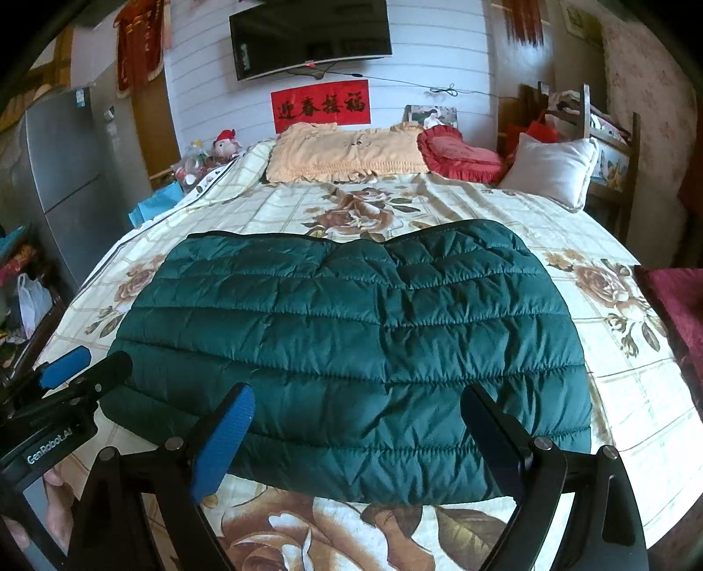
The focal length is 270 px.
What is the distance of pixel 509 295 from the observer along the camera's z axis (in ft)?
0.61

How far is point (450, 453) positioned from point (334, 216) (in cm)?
51.0

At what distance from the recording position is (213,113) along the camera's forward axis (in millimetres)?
1027

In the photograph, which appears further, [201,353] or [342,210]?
[342,210]

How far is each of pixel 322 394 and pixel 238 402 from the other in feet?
0.22

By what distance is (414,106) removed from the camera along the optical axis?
99.9 centimetres

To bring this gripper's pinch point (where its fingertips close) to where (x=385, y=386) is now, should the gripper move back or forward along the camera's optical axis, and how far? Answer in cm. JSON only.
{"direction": "forward", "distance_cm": 3.1}

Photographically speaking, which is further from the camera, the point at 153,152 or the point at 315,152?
the point at 153,152

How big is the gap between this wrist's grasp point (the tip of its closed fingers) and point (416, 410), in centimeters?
4.8

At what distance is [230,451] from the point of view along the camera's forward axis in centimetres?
8.0

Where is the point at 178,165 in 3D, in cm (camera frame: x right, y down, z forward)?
(-89.2, -74.3, 101.2)

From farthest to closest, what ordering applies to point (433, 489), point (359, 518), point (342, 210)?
point (342, 210) → point (359, 518) → point (433, 489)

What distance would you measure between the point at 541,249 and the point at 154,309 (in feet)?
1.93

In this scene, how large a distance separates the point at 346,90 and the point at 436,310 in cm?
132.4

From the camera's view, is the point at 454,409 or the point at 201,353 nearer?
the point at 454,409

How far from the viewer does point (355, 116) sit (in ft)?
3.52

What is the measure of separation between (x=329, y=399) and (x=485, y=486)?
0.379 ft

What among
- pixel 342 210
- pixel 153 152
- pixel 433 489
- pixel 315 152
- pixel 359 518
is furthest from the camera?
pixel 153 152

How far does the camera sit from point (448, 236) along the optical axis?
260 millimetres

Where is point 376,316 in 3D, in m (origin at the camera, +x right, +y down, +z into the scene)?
(0.016, 0.004, 0.192)

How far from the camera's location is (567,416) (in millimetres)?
130

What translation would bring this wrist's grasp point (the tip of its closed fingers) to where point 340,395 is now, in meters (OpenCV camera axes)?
(-0.009, 0.013, 0.026)

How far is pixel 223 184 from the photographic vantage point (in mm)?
941

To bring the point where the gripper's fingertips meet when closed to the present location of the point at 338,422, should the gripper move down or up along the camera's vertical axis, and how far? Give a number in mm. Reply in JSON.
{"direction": "down", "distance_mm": 27}

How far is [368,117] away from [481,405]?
1.39 meters

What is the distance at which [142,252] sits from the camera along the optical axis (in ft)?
1.86

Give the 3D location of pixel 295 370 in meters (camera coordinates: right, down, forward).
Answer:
(-0.037, 0.036, 0.162)
